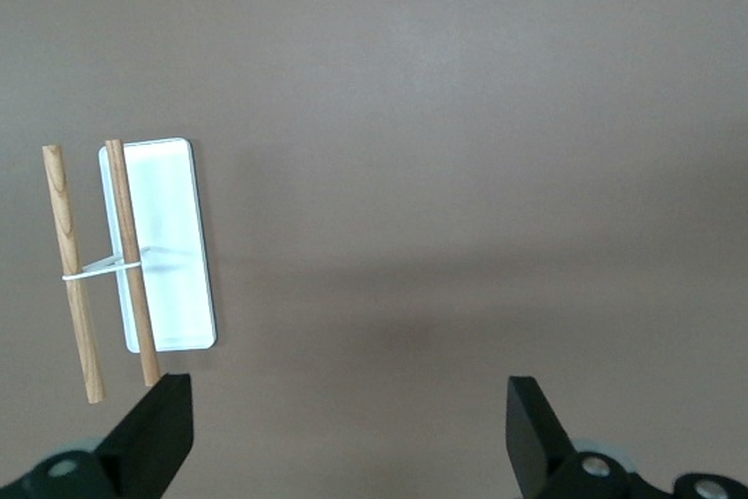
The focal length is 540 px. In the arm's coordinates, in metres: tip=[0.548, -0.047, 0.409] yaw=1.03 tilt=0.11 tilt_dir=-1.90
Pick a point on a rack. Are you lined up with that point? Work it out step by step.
Rack: pixel (127, 257)
Where the gripper would land: (419, 199)
Error right in the picture ≈ -0.264 m
Error up in the picture ≈ -0.038 m
Picture right, in the arm's axes = (cos(yaw), sin(yaw)) = (cos(1.03), sin(1.03)) = (0.515, 0.857)
Picture up, in the arm's axes = (-sin(yaw), cos(yaw)) = (-0.857, 0.515)
Move = error right × picture right + error up × picture up = -0.264 × (0.515, 0.857) + (-0.038) × (-0.857, 0.515) = (-0.103, -0.246) m
New position = tip + move = (0.548, -0.047) + (-0.103, -0.246) = (0.445, -0.293) m
Distance to move = √((-0.103)² + (-0.246)²) = 0.267 m
Lined up (within 0.02 m)? 0.267 ≥ 0.02, so no
